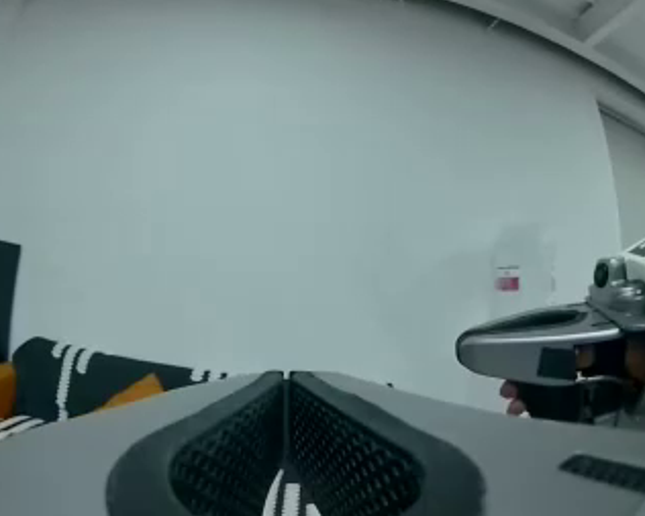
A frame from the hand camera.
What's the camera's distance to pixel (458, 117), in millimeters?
1423 mm
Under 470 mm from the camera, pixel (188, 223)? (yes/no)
no
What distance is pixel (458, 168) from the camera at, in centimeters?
139.2 cm
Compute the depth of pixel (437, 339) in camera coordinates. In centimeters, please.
130.1 cm
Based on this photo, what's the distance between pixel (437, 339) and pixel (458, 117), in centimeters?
107.5 cm
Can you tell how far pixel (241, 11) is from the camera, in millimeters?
1252 mm
